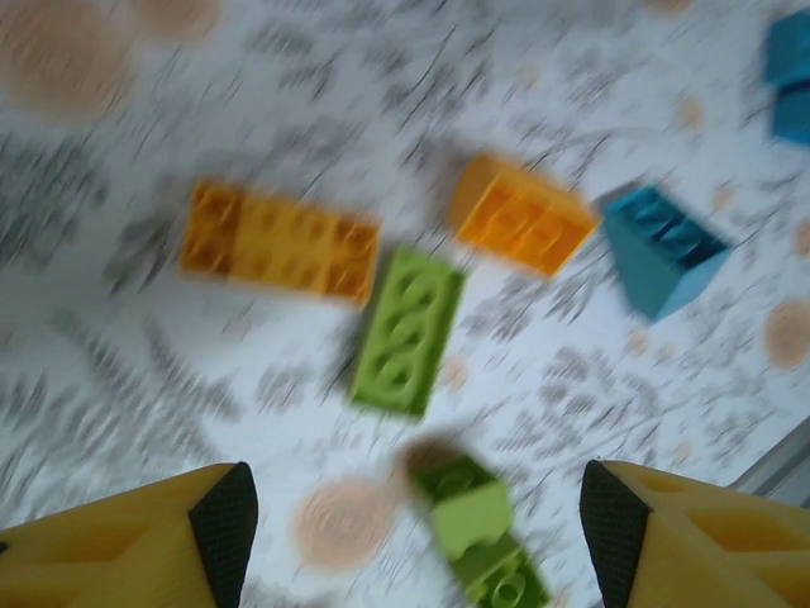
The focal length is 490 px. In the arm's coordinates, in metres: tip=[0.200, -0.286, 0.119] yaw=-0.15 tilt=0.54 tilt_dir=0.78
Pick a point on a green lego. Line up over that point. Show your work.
Green lego: at (409, 329)
Going straight down, the gripper lands at: (327, 386)
Gap right in the image ≈ 0.031 m
Gap up in the image ≈ 0.022 m
Image right, in the arm's axes = (cos(yaw), sin(yaw)) = (cos(-0.15), sin(-0.15)) = (0.989, -0.149)
Image up, in the arm's axes = (-sin(yaw), cos(yaw)) = (0.149, 0.989)
Move = gap right × image right + gap up × image up = 0.031 × (0.989, -0.149) + 0.022 × (0.149, 0.989) = (0.034, 0.017) m
Goal = tip + move = (0.200, -0.286) + (0.034, 0.017) = (0.234, -0.269) m
Length of the move = √(0.034² + 0.017²) = 0.038 m
Lined up before moving (within 0.02 m)? 0.038 ≥ 0.02, so no
